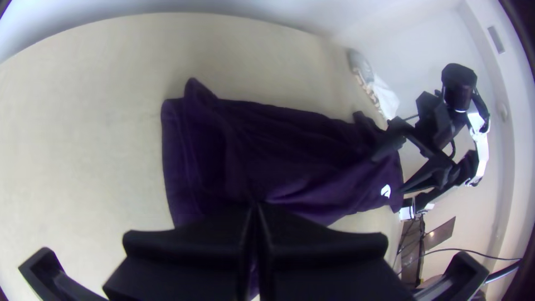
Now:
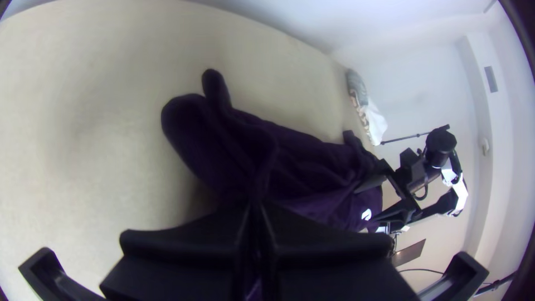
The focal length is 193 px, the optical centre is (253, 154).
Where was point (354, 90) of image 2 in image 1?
[357, 68]
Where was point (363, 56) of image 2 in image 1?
[365, 35]
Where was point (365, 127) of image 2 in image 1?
[376, 105]
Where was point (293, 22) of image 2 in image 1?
[284, 12]
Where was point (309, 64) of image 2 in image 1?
[296, 47]
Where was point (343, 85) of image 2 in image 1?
[346, 65]
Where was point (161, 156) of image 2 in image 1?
[138, 139]
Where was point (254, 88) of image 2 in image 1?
[230, 74]
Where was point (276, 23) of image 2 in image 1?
[267, 16]
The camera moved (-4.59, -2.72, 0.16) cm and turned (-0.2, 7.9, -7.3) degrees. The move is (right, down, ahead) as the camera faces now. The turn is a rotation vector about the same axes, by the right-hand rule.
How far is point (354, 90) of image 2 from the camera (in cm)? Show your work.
In image 1: (357, 68)
Lens distortion: too large to triangulate
Estimated depth: about 57.9 cm
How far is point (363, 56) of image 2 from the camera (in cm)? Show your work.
In image 1: (365, 35)
Lens distortion: too large to triangulate
Estimated depth: about 94.1 cm
